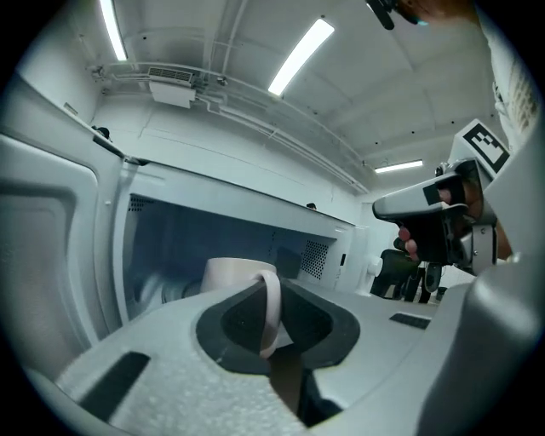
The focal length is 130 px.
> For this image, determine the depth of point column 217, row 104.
That's 1.76 m.
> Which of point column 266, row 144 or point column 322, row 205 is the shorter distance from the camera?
The nearer one is point column 266, row 144.
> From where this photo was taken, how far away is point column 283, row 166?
Looks like 2.97 m.
